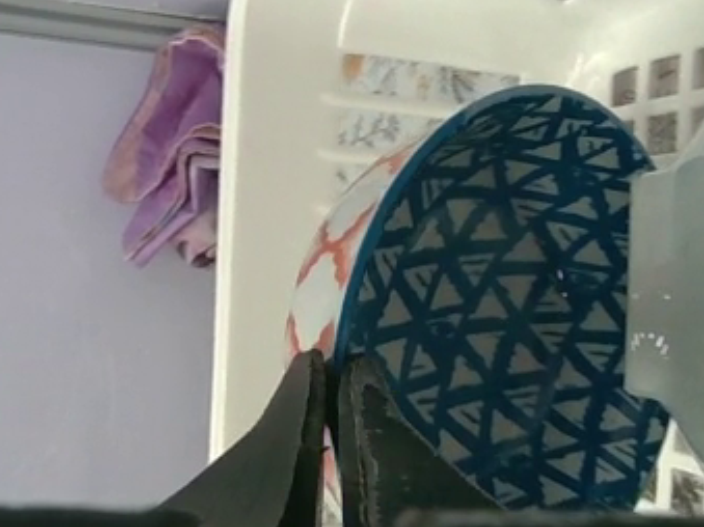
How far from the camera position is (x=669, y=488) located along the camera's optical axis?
265mm

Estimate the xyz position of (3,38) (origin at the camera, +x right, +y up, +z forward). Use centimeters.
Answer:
(-31.1, 20.1, 71.8)

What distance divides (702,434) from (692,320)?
0.071ft

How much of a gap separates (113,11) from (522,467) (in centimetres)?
65.9

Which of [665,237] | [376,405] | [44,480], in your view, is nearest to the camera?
[376,405]

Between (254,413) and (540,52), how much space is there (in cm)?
17.2

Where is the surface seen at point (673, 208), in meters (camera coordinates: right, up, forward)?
(0.060, 0.010, 0.152)

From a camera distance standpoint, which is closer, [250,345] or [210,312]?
[250,345]

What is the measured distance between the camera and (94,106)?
29.52 inches

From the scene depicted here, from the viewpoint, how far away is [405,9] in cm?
28.8

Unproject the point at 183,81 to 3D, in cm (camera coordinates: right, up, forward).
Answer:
(-15.3, 16.5, 73.9)

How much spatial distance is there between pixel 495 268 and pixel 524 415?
0.037m

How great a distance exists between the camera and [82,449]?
2.414ft

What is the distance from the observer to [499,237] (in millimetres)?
198

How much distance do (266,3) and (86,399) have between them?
1.811 feet

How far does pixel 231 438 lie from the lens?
0.291 m

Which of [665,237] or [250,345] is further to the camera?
[250,345]

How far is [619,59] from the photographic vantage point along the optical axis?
0.979 feet

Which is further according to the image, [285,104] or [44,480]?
[44,480]

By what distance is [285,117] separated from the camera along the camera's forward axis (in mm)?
290

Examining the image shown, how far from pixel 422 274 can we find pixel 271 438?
3.77 inches

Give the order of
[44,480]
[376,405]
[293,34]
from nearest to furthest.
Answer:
[376,405], [293,34], [44,480]

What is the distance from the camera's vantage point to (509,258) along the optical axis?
0.655 ft
